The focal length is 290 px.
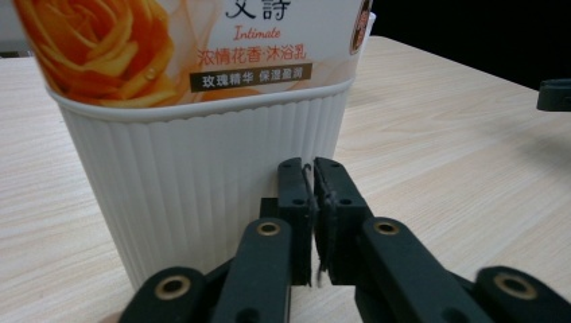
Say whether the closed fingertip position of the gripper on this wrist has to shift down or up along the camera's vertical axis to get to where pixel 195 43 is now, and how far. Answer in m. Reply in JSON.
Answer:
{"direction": "up", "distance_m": 0.039}

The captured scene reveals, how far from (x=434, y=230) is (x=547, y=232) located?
0.09 meters

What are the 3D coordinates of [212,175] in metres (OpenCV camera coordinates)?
(-0.026, 0.005, 0.105)

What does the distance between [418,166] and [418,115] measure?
0.11m

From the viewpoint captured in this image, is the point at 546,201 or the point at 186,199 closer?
the point at 186,199

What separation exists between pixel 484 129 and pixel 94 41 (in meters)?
0.39

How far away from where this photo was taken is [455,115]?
1.204 ft

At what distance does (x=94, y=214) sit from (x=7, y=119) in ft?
0.58

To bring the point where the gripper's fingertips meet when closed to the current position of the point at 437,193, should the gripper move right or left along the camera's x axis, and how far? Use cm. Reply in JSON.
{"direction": "right", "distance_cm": 11.8}

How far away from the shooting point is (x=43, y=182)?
8.28 inches

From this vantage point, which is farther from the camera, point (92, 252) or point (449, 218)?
point (449, 218)

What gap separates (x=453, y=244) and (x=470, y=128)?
196 mm

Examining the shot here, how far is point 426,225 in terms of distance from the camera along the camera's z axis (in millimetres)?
214

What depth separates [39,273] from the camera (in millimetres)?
157

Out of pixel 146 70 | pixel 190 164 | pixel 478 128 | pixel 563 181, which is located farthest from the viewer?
pixel 478 128

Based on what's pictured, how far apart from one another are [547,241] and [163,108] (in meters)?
0.27

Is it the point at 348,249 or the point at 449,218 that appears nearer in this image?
the point at 348,249

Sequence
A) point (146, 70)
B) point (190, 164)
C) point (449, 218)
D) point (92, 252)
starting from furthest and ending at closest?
point (449, 218) > point (92, 252) > point (190, 164) > point (146, 70)

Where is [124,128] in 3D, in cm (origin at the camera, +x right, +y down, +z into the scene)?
(-4.5, -0.9, 8.2)

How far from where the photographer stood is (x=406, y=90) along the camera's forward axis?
41.4 centimetres

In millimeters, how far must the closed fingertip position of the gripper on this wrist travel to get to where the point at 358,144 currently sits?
191

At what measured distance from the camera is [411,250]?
62 mm

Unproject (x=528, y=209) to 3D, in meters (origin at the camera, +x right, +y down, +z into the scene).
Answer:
(0.203, 0.040, 0.242)

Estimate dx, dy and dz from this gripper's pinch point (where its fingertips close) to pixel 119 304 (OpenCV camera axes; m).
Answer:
(-0.095, 0.066, 0.035)

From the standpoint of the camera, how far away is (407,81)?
1.465 ft

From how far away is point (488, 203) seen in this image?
0.24 meters

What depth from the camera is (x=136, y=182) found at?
9.5cm
